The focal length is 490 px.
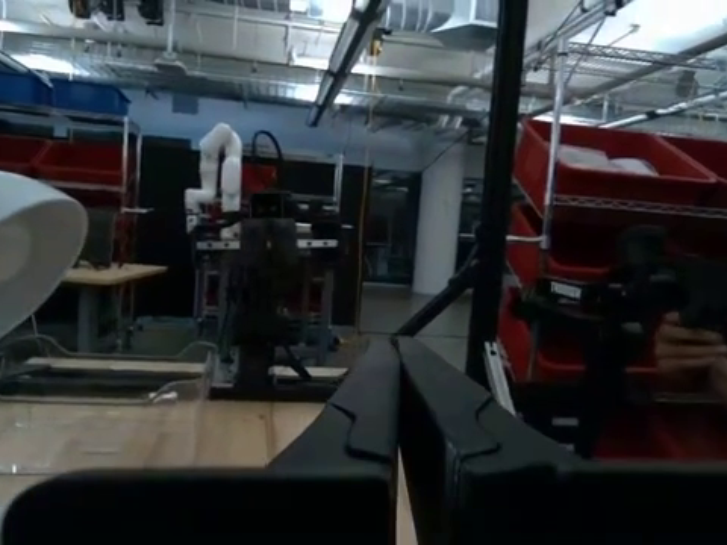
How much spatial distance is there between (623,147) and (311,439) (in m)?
2.03

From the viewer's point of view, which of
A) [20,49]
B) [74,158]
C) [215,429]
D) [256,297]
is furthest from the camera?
[20,49]

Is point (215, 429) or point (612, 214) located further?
point (612, 214)

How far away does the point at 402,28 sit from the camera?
11.781 ft

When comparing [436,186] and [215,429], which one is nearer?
[215,429]

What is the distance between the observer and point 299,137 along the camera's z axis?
4729 millimetres

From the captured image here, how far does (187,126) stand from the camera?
4469 millimetres

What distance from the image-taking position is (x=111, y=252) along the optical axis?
297.5 centimetres

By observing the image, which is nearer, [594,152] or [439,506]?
[439,506]

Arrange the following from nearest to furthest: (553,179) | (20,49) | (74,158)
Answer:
(553,179) < (74,158) < (20,49)

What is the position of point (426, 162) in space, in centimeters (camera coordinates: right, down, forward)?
(62.0, -109.5, 493.8)

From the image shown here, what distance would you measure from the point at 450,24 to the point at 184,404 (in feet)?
12.09

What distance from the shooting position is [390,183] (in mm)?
4869

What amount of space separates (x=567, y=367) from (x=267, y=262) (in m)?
1.39

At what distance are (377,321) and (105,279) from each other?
7.798ft

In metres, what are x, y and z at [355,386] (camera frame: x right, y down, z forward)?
(-0.001, 0.019, 0.080)

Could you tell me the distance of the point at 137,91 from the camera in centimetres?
431.4

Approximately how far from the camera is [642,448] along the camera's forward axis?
71.09 inches

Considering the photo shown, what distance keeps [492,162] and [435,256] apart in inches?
164.71

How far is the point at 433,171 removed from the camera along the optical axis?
4.95m

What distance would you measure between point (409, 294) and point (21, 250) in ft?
15.22

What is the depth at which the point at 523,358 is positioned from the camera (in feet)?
5.62

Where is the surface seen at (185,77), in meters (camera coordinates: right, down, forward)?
(-1.632, -1.780, 4.413)
